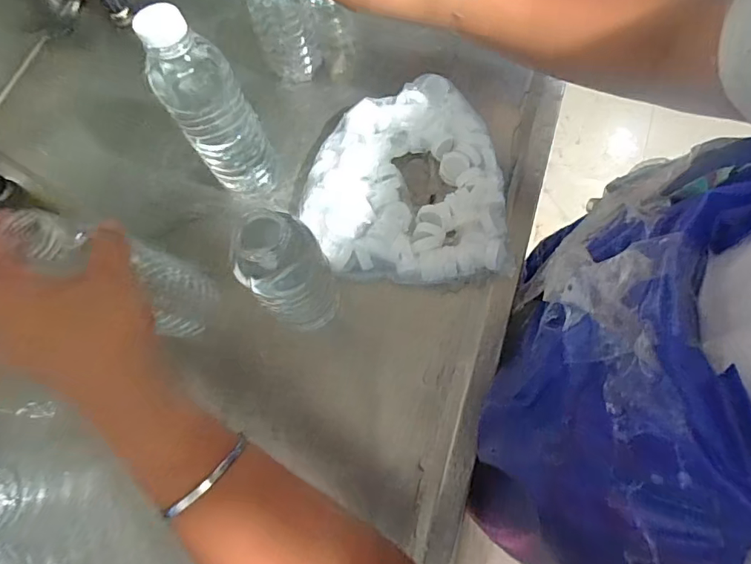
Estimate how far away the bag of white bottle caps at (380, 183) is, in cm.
50.3
